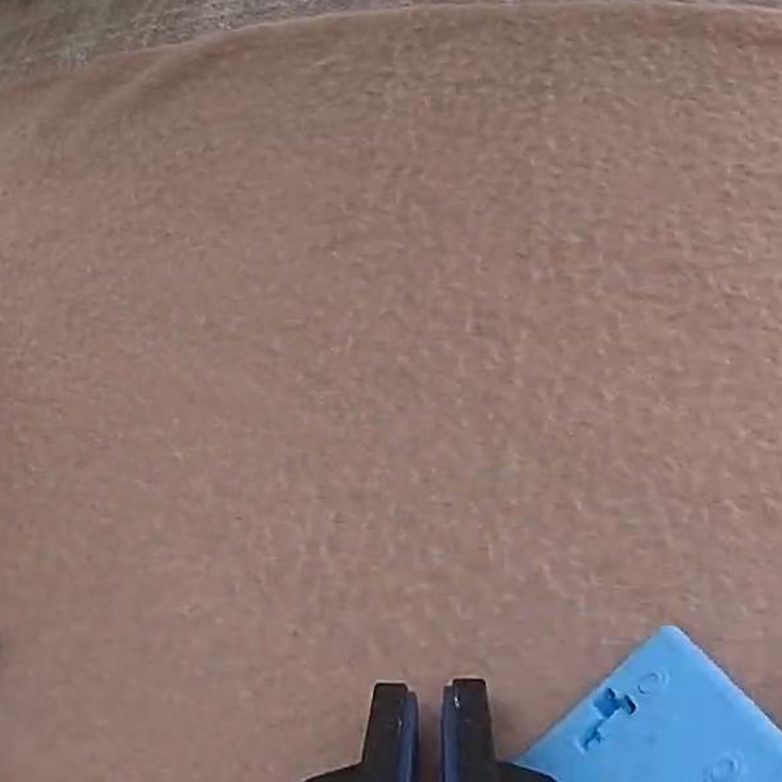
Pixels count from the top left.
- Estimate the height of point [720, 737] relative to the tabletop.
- Approx. 1.7cm
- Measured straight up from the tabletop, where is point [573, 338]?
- Approx. 0.0cm
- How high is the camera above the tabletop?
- Approx. 12.8cm
